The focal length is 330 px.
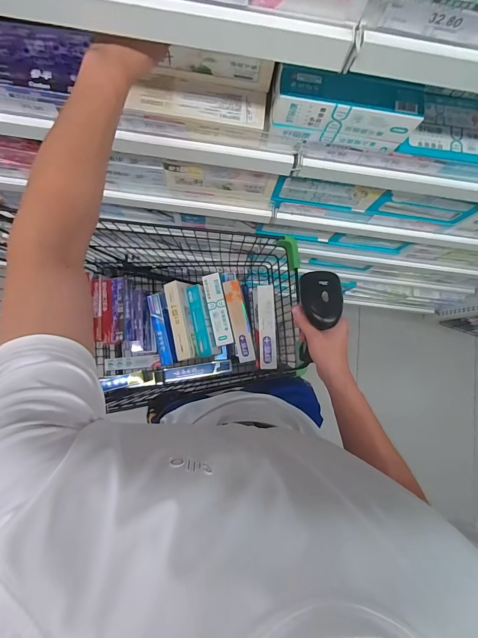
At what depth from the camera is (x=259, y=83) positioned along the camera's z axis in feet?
1.639

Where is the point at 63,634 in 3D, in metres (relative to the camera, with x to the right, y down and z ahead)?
(-0.084, 0.151, 0.158)

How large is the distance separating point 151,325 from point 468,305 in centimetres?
123.5

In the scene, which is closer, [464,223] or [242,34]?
[242,34]

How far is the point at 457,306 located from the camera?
4.497 ft

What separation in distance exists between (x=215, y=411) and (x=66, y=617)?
401 mm

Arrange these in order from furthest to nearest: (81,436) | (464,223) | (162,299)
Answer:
(162,299) → (464,223) → (81,436)

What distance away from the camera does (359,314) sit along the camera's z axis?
1.570 m

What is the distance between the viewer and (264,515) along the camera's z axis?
22.7 centimetres

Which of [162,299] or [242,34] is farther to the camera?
[162,299]

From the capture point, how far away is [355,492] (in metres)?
0.285

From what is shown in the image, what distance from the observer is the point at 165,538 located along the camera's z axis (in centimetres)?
18.8

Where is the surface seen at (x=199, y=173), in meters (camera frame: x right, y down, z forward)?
(-0.080, -0.292, 0.667)

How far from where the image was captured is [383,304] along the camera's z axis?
4.693ft

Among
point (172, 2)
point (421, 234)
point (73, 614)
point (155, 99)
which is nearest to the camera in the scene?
point (73, 614)

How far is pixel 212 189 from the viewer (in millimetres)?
721

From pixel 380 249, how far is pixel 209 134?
65.9 centimetres

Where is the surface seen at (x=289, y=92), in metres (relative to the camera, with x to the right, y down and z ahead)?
(0.070, -0.315, 0.462)

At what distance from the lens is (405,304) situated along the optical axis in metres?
1.418

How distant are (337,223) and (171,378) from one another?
0.656 meters

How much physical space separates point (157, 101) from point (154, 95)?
0.013 metres

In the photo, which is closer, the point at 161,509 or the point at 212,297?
the point at 161,509

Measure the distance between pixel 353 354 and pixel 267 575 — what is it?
1.533 m
